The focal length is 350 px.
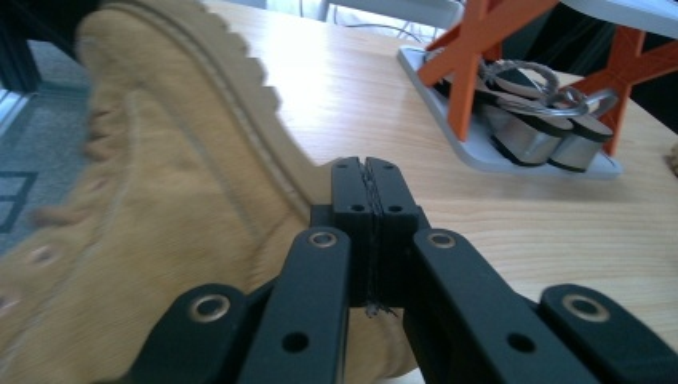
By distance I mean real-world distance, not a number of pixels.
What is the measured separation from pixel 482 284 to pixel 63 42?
4.444ft

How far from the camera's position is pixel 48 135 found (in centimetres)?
101.3

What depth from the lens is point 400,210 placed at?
3.46 inches

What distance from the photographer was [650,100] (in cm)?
127.2

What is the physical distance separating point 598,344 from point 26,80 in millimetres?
1467

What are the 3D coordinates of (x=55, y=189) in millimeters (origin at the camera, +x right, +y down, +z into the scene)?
(-748, -7, 907)

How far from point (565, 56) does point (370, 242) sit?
190.6 centimetres

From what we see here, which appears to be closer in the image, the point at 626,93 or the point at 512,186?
the point at 512,186

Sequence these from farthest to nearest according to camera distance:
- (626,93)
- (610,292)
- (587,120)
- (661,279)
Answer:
(626,93), (587,120), (661,279), (610,292)

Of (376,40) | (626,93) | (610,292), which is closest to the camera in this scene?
(610,292)

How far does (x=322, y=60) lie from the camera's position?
44.3cm

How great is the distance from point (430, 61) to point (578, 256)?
27.1 centimetres

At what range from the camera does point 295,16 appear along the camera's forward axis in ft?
1.68

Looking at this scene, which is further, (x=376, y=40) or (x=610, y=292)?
(x=376, y=40)

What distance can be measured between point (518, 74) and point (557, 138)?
0.23 m

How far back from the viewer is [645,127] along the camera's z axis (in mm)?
590

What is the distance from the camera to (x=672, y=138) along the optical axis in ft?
1.93

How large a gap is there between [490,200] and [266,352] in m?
0.33

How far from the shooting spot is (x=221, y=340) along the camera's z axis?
0.05 metres

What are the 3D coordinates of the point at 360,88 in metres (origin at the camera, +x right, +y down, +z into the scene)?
(0.026, -0.125, 0.419)

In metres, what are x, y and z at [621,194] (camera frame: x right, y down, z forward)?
(0.340, 0.002, 0.414)

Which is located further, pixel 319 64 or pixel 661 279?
pixel 319 64

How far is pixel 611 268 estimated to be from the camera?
316mm
